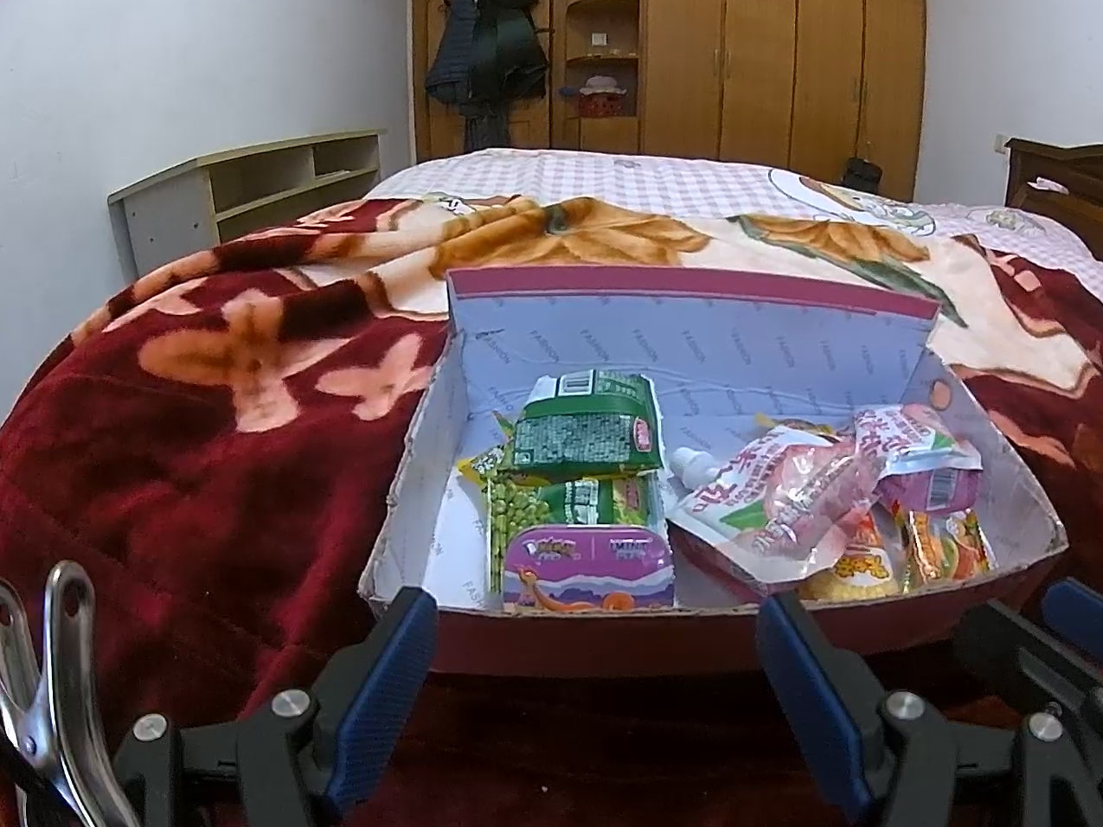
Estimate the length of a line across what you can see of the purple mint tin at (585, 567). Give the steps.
True size ~ 5.9 cm
Endpoints: (504, 567), (673, 569)
Size in pixels = sqrt((673 - 504)**2 + (569 - 567)**2) = 169 px
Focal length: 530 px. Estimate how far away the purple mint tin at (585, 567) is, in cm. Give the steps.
Distance = focal length * true size / size in pixels = 530 * 5.9 / 169 = 18.5 cm
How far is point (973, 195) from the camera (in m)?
1.85
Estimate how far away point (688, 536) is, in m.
0.20
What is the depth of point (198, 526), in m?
0.20
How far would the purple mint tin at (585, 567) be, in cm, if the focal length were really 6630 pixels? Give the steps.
Distance = focal length * true size / size in pixels = 6630 * 5.9 / 169 = 231.5 cm
